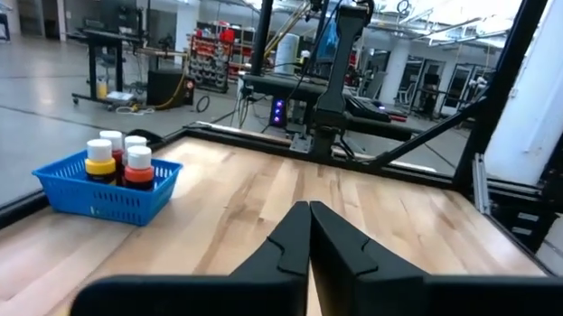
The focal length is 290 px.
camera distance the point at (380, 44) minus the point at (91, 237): 442.2cm
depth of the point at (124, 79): 478.0cm
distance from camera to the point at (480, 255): 46.0cm
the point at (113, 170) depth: 38.2cm
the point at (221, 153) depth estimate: 70.3cm
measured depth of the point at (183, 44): 516.4cm
